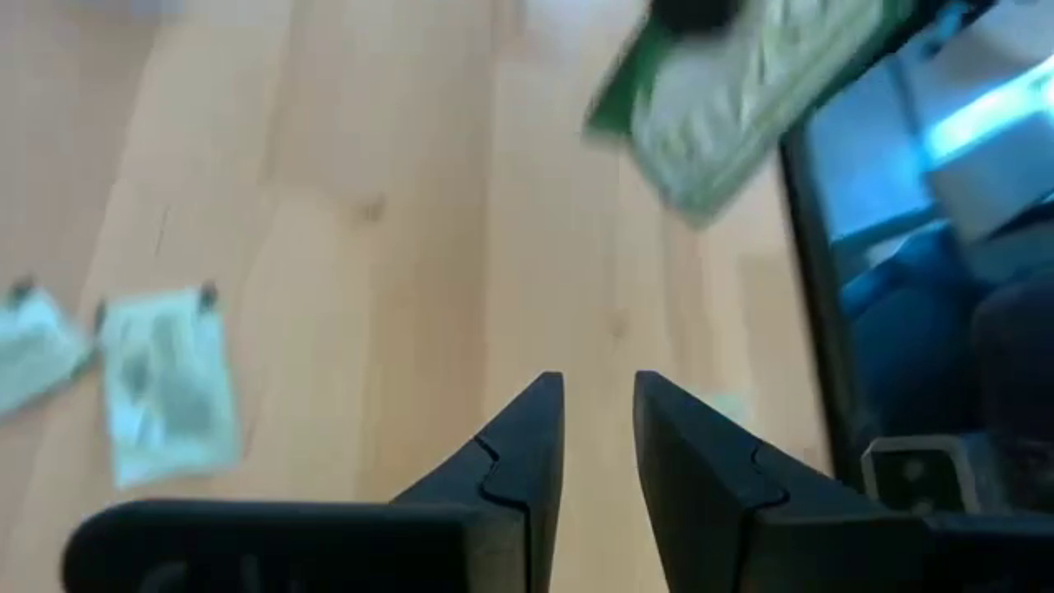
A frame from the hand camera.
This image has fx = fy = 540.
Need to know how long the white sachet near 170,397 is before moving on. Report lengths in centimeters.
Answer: Approximately 6.1 cm.
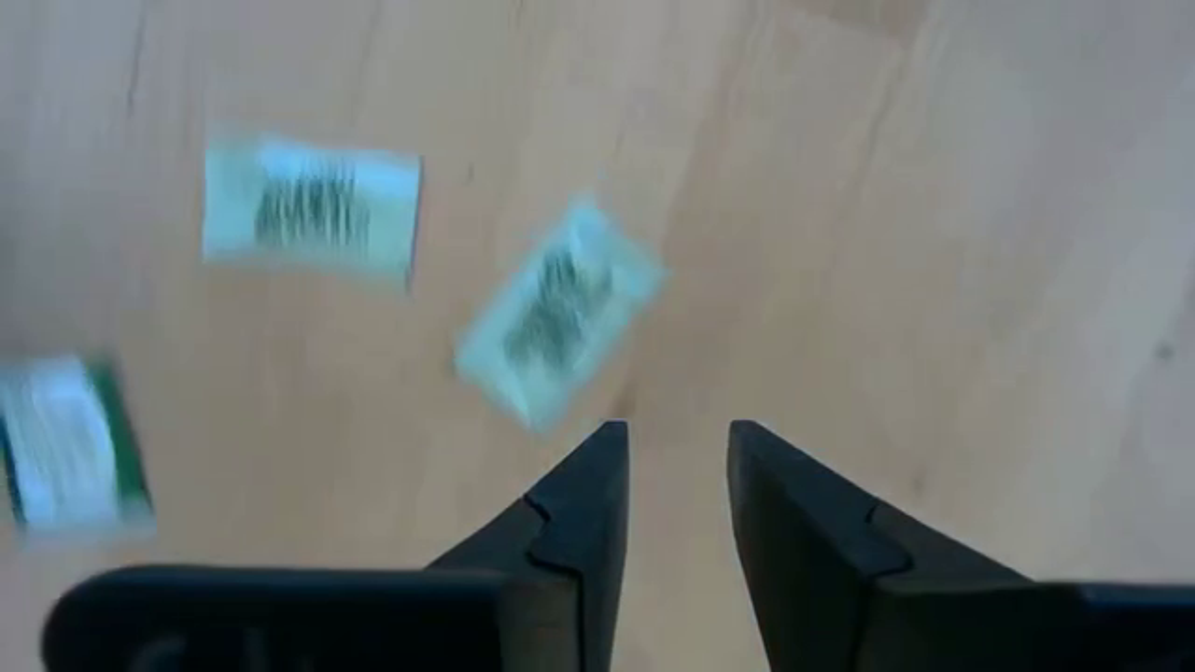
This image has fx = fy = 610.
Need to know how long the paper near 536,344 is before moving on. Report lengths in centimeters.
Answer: Approximately 6.0 cm.
